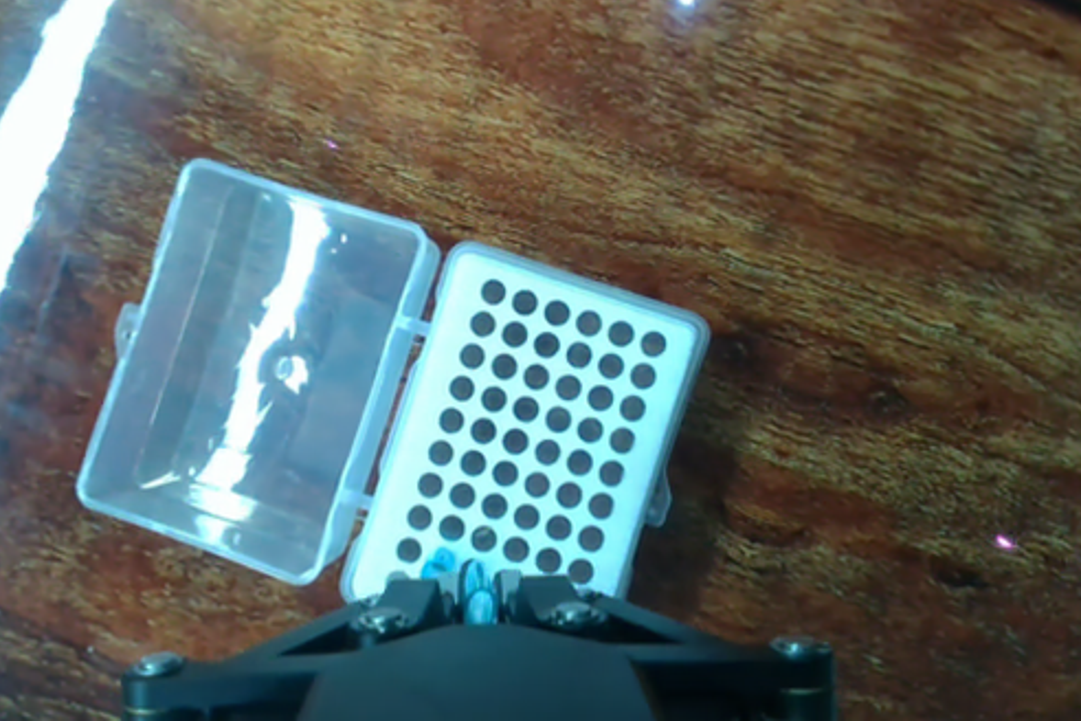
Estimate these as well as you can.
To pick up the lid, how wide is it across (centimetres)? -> About 9.4 cm.
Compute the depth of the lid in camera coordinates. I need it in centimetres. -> About 36.0 cm.
